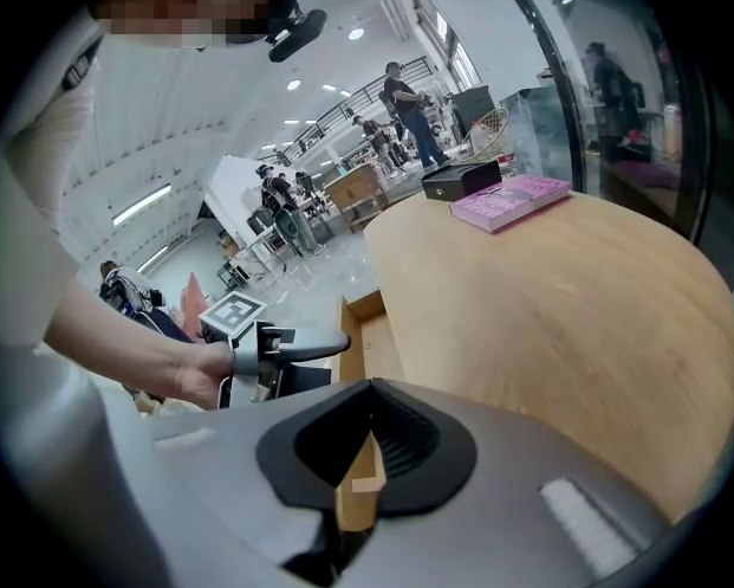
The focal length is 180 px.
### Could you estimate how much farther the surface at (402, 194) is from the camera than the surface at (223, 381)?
195.2 centimetres.

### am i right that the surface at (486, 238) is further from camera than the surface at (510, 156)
No.

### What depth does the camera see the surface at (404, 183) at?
247.7 centimetres.

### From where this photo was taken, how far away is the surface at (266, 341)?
18.3 centimetres.

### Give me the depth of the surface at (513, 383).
11.7 centimetres.

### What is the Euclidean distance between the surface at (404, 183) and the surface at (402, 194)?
58.0 centimetres.

